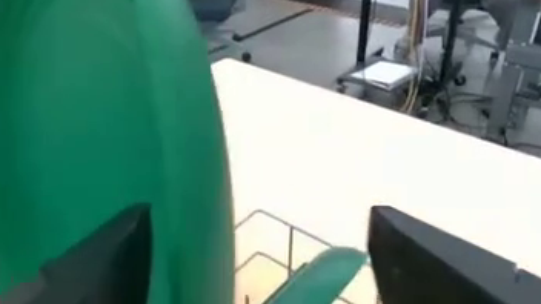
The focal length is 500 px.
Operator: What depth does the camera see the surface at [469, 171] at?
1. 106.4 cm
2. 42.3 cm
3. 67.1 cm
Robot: 1
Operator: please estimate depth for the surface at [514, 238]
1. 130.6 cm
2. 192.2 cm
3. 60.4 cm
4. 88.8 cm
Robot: 4
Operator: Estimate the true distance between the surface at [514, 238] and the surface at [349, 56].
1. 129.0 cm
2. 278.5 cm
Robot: 2
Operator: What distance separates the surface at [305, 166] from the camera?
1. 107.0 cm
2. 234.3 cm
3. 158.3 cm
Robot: 1
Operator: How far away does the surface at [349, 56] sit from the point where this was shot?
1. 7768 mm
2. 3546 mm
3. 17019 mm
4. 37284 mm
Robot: 2
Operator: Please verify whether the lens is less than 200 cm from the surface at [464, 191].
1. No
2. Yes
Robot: 2
